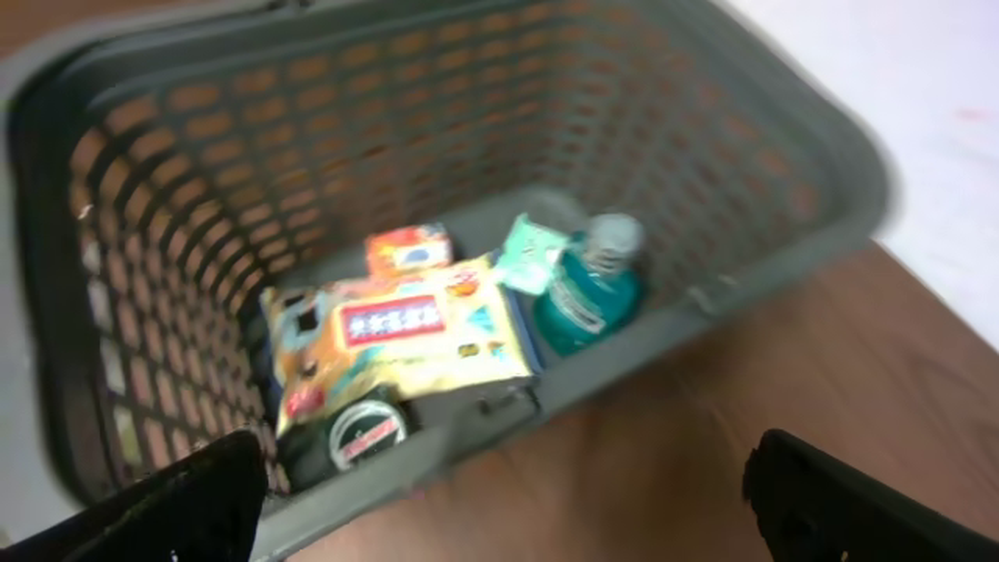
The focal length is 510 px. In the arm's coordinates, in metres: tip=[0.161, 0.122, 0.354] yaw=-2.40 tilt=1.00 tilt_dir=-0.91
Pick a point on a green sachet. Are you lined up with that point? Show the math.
Green sachet: at (531, 248)
Going straight down, the gripper lands at: (445, 554)
Error right in the picture ≈ 0.064 m
Error up in the picture ≈ 0.259 m
Picture right, in the arm's axes = (cos(yaw), sin(yaw)) = (cos(-2.40), sin(-2.40)) = (-0.737, -0.675)
Picture up, in the arm's axes = (-sin(yaw), cos(yaw)) = (0.675, -0.737)
Move = error right × picture right + error up × picture up = 0.064 × (-0.737, -0.675) + 0.259 × (0.675, -0.737) = (0.128, -0.234) m
Target = tip + move = (0.161, 0.122) + (0.128, -0.234) = (0.289, -0.112) m
Length of the move = √(0.128² + (-0.234)²) = 0.267 m
Lined up (within 0.02 m)? 0.267 ≥ 0.02, so no
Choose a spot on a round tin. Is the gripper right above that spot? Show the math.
Round tin: at (362, 434)
Going straight down, the gripper lands at: (445, 554)
Error right in the picture ≈ -0.070 m
Error up in the picture ≈ 0.078 m
Picture right, in the arm's axes = (cos(yaw), sin(yaw)) = (cos(-2.40), sin(-2.40)) = (-0.737, -0.675)
Picture up, in the arm's axes = (-sin(yaw), cos(yaw)) = (0.675, -0.737)
Move = error right × picture right + error up × picture up = -0.070 × (-0.737, -0.675) + 0.078 × (0.675, -0.737) = (0.104, -0.010) m
Target = tip + move = (0.161, 0.122) + (0.104, -0.010) = (0.265, 0.112) m
Length of the move = √(0.104² + (-0.010)²) = 0.104 m
Lined up (within 0.02 m)? 0.104 ≥ 0.02, so no
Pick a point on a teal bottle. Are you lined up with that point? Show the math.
Teal bottle: at (590, 289)
Going straight down, the gripper lands at: (445, 554)
Error right in the picture ≈ 0.089 m
Error up in the picture ≈ 0.164 m
Picture right, in the arm's axes = (cos(yaw), sin(yaw)) = (cos(-2.40), sin(-2.40)) = (-0.737, -0.675)
Picture up, in the arm's axes = (-sin(yaw), cos(yaw)) = (0.675, -0.737)
Move = error right × picture right + error up × picture up = 0.089 × (-0.737, -0.675) + 0.164 × (0.675, -0.737) = (0.045, -0.181) m
Target = tip + move = (0.161, 0.122) + (0.045, -0.181) = (0.206, -0.059) m
Length of the move = √(0.045² + (-0.181)²) = 0.187 m
Lined up (within 0.02 m)? 0.187 ≥ 0.02, so no
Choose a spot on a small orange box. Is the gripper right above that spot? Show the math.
Small orange box: at (409, 248)
Going straight down, the gripper lands at: (445, 554)
Error right in the picture ≈ -0.050 m
Error up in the picture ≈ 0.243 m
Picture right, in the arm's axes = (cos(yaw), sin(yaw)) = (cos(-2.40), sin(-2.40)) = (-0.737, -0.675)
Picture up, in the arm's axes = (-sin(yaw), cos(yaw)) = (0.675, -0.737)
Move = error right × picture right + error up × picture up = -0.050 × (-0.737, -0.675) + 0.243 × (0.675, -0.737) = (0.201, -0.145) m
Target = tip + move = (0.161, 0.122) + (0.201, -0.145) = (0.362, -0.023) m
Length of the move = √(0.201² + (-0.145)²) = 0.248 m
Lined up (within 0.02 m)? 0.248 ≥ 0.02, so no
